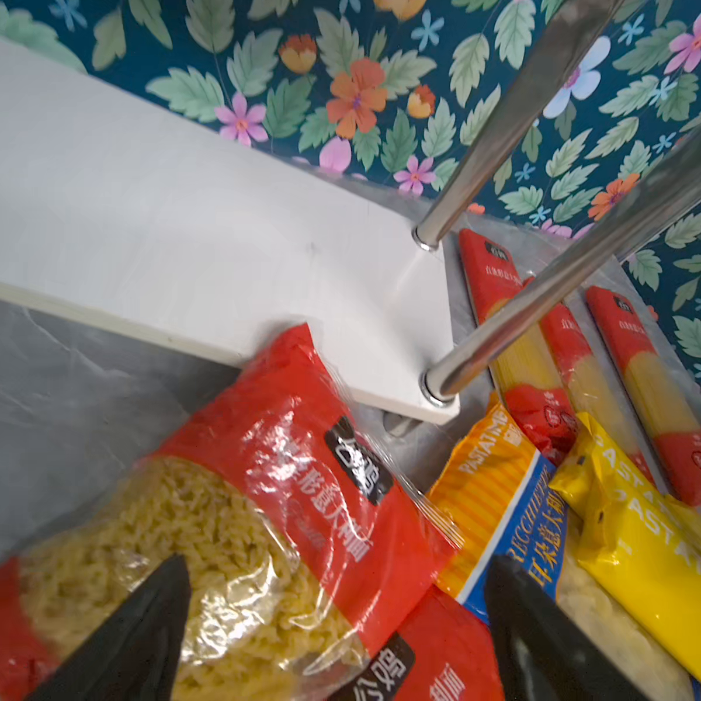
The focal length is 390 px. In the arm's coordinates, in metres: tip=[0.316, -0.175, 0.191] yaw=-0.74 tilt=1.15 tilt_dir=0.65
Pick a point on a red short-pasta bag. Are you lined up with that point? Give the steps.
Red short-pasta bag: at (289, 461)
Where the gripper would land if lowered straight down: (237, 627)
Error right in the image ≈ 0.012 m
Error up in the image ≈ 0.067 m
Image right, in the arm's axes = (cos(yaw), sin(yaw)) = (cos(-0.74), sin(-0.74)) = (0.738, -0.674)
Image up, in the arm's axes = (-sin(yaw), cos(yaw)) = (0.674, 0.738)
Move = error right × image right + error up × image up = 0.012 × (0.738, -0.674) + 0.067 × (0.674, 0.738) = (0.054, 0.041) m
Goal = tip + move = (0.316, -0.175) + (0.054, 0.041) = (0.370, -0.134) m
Length of the move = √(0.054² + 0.041²) = 0.068 m
Lined up (within 0.02 m)? 0.068 ≥ 0.02, so no
